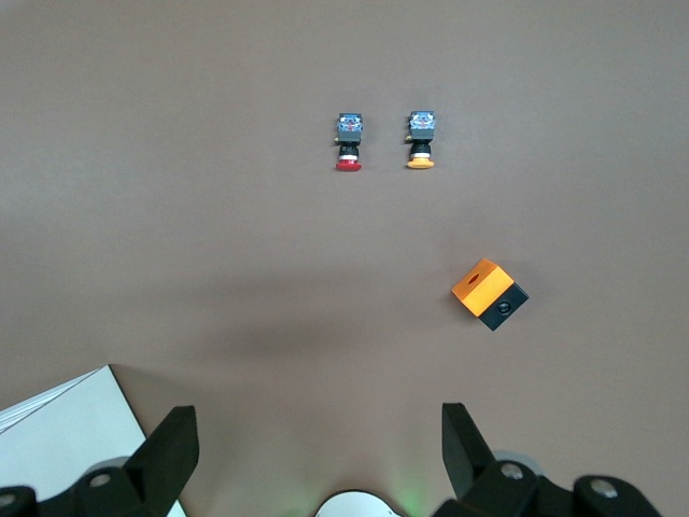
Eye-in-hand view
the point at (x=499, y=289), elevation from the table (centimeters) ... 7.6
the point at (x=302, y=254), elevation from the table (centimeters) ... 0.0
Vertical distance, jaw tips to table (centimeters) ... 50.1
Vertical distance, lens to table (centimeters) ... 65.2
